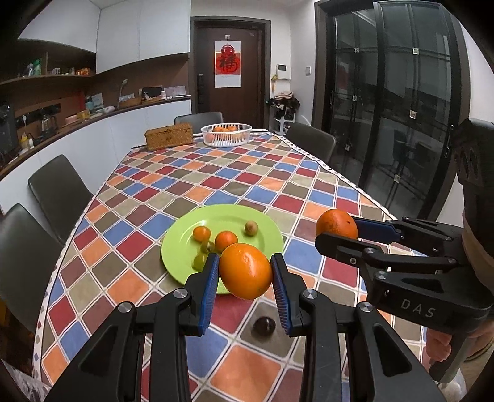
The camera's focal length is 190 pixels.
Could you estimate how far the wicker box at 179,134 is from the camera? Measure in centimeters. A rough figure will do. 87 cm
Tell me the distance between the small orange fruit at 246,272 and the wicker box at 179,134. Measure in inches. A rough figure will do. 37 in
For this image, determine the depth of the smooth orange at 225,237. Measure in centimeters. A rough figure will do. 31 cm
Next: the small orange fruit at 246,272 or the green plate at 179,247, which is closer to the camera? the small orange fruit
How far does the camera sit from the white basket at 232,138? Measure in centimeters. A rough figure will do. 86 cm
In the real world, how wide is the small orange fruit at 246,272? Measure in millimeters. 35 mm
